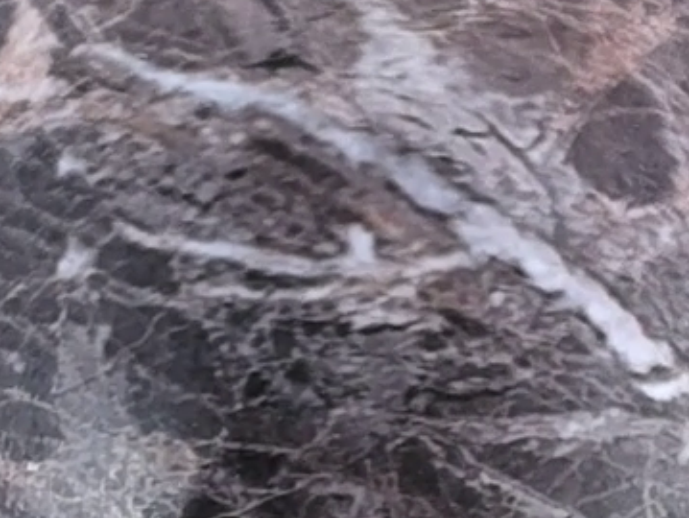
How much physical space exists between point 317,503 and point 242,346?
0.03 metres

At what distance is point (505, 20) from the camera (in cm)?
8.2

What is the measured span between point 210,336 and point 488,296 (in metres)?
0.04

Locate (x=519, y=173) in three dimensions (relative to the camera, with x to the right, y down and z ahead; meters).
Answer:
(0.023, -0.011, 0.085)

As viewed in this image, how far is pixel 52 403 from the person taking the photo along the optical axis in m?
0.09

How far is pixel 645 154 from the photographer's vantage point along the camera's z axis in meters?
0.08

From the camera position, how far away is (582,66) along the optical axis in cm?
8.3

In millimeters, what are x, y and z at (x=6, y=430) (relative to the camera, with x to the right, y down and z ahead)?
(-52, 26, 90)

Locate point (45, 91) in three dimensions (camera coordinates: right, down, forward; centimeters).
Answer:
(-4.1, -2.4, 8.3)

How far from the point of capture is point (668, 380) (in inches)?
3.50

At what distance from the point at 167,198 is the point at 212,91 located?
1.5 cm

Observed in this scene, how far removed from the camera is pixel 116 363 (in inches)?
3.49

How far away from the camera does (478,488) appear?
0.09 metres

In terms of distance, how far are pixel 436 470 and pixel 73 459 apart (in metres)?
0.05

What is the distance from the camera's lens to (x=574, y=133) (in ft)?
0.28

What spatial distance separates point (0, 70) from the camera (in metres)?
0.08

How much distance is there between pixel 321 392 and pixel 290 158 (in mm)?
32

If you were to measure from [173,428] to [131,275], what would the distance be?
0.02 metres
